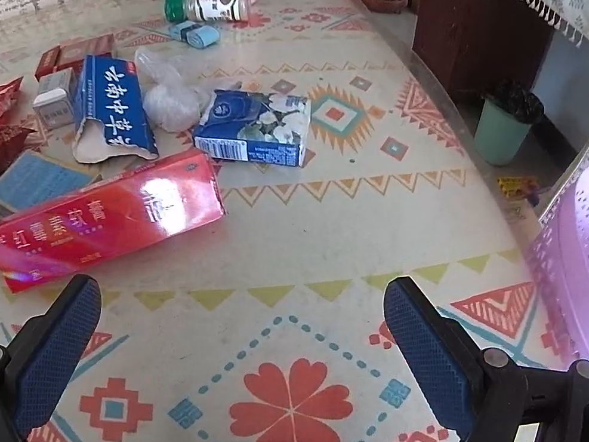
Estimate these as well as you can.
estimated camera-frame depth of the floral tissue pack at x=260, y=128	235mm
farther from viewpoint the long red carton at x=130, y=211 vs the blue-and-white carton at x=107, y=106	the blue-and-white carton
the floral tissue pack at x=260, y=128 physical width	73mm
